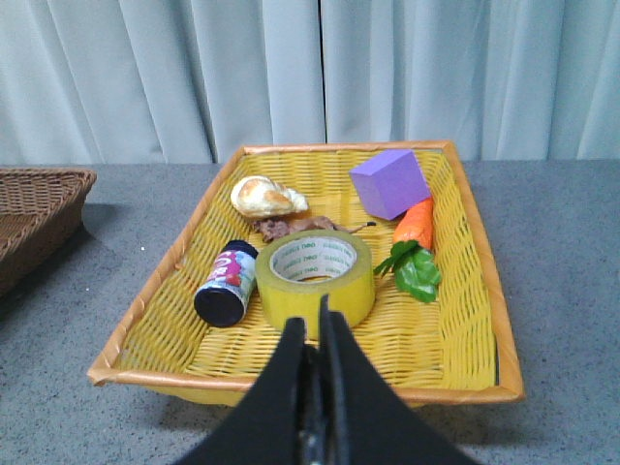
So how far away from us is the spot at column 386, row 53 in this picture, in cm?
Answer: About 68.6 centimeters.
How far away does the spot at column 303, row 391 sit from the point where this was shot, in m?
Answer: About 0.088 meters.
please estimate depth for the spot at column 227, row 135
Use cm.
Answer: About 78.7 centimeters.
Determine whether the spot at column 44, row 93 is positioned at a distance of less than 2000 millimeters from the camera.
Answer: Yes.
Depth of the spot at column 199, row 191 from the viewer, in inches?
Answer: About 28.4 inches.
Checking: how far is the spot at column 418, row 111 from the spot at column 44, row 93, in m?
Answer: About 0.610 meters.
